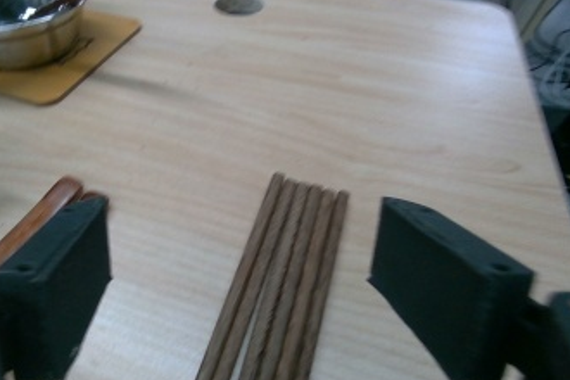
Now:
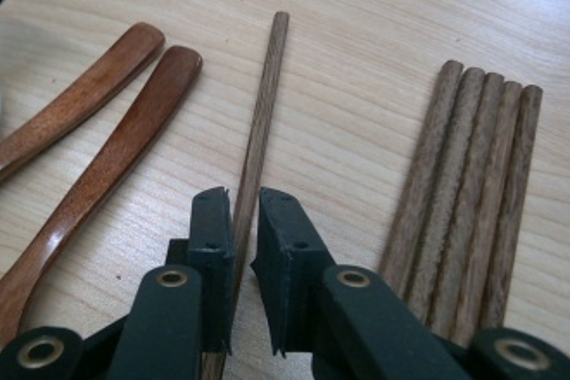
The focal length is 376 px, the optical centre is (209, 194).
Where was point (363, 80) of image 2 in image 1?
[227, 199]
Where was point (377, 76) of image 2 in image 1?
[237, 195]
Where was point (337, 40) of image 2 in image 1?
[210, 171]
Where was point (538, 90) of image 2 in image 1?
[346, 193]
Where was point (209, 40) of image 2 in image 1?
[117, 181]
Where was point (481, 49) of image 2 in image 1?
[313, 165]
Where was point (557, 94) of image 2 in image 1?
[364, 193]
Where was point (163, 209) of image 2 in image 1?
hidden
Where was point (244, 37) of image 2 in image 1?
[143, 176]
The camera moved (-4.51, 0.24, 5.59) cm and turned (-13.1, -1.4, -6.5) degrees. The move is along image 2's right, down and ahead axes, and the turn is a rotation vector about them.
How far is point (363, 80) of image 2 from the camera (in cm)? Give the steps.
Match in image 1: (227, 199)
Lens distortion: small
With the camera's turn undone = (227, 199) rotated by (13.1, 1.4, 6.5) degrees = (241, 115)
Disparity in x = 241 - 363 = -122 px
Pixels from centre = 241 - 209 = 32 px
Depth = (focal length * move right - pixels from centre * move ahead) / disparity = (376 * (-4.51) - 32 * 5.59) / (-122) = (-1695.76 - 178.88) / (-122) = -1874.64 / (-122) = 15.4 cm
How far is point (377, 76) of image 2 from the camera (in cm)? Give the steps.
Match in image 1: (237, 195)
Lens distortion: small
With the camera's turn undone = (237, 195) rotated by (13.1, 1.4, 6.5) degrees = (252, 111)
Disparity in x = 252 - 377 = -125 px
Pixels from centre = 252 - 209 = 43 px
Depth = (focal length * move right - pixels from centre * move ahead) / disparity = (376 * (-4.51) - 43 * 5.59) / (-125) = (-1695.76 - 240.37) / (-125) = -1936.13 / (-125) = 15.5 cm
